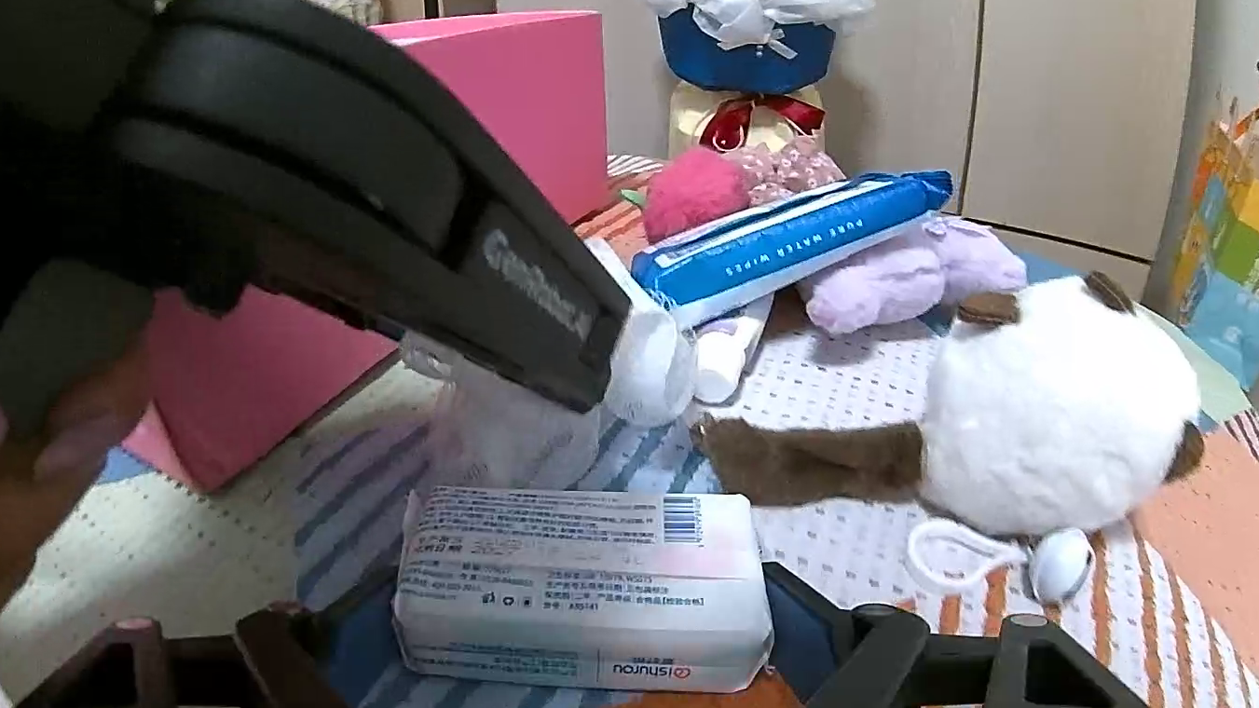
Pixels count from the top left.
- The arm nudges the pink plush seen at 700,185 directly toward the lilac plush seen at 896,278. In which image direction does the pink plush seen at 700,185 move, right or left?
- Right
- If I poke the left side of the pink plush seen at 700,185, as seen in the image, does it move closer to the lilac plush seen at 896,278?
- Yes
